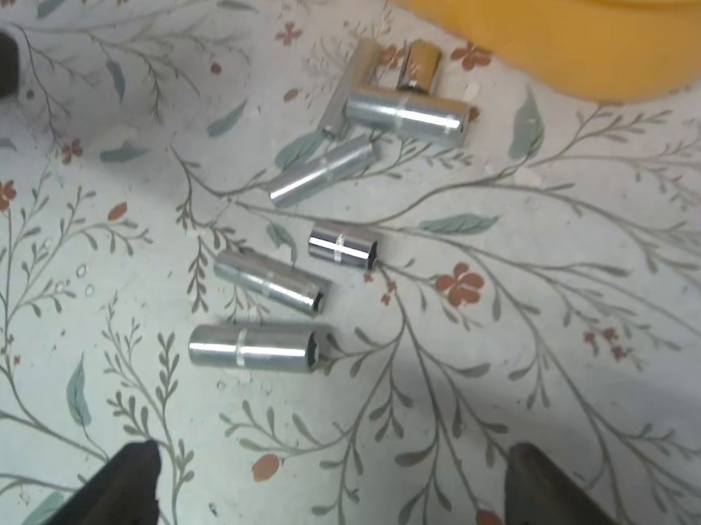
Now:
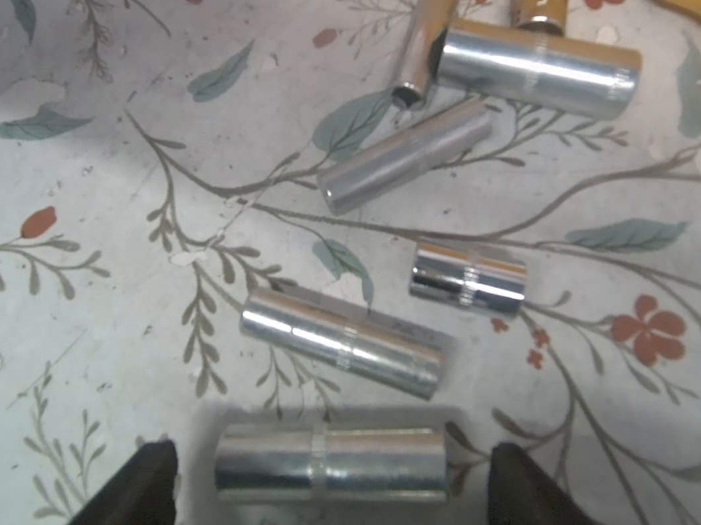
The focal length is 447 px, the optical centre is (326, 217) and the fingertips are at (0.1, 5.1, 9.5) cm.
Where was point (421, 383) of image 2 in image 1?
[305, 305]
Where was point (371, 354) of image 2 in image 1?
[279, 287]
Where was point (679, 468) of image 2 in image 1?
[461, 368]
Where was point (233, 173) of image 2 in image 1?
[226, 182]
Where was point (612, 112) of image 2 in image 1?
[457, 143]
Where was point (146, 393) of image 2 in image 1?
[165, 309]
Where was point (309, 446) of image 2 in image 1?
[237, 335]
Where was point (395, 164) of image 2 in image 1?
[310, 177]
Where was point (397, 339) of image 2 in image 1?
[296, 279]
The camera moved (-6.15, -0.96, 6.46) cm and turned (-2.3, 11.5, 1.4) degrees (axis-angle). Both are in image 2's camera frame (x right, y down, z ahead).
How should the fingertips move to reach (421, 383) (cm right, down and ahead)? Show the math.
In image 1: (305, 305)
Lens distortion: small
Corrected for the turn = (305, 305) rotated by (2.3, -11.5, -1.4) degrees = (215, 290)
Shift in x = 215 - 421 = -206 px
Pixels from centre = 215 - 326 = -111 px
Depth = (focal length * move right - pixels from centre * move ahead) / shift = (447 * (-6.15) - (-111) * 6.46) / (-206) = (-2749.05 - (-717.06)) / (-206) = -2031.99 / (-206) = 9.9 cm
Right of the camera ≈ 2.1 cm
Down from the camera ≈ 3.4 cm
Offset = (right, down, depth) - fingertips = (2.1, 3.4, 9.9) - (0.1, 5.1, 9.5) = (2.0, -1.7, 0.4) cm
Would closing now pinch that exact spot? maybe
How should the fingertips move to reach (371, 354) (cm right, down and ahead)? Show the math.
In image 1: (279, 287)
Lens distortion: small
Corrected for the turn = (279, 287) rotated by (2.3, -11.5, -1.4) degrees = (187, 274)
Shift in x = 187 - 371 = -184 px
Pixels from centre = 187 - 326 = -139 px
Depth = (focal length * move right - pixels from centre * move ahead) / shift = (447 * (-6.15) - (-139) * 6.46) / (-184) = (-2749.05 - (-897.94)) / (-184) = -1851.11 / (-184) = 10.1 cm
Right of the camera ≈ 1.0 cm
Down from the camera ≈ 2.9 cm
Offset = (right, down, depth) - fingertips = (1.0, 2.9, 10.1) - (0.1, 5.1, 9.5) = (0.9, -2.2, 0.6) cm
Would closing now pinch that exact spot? no
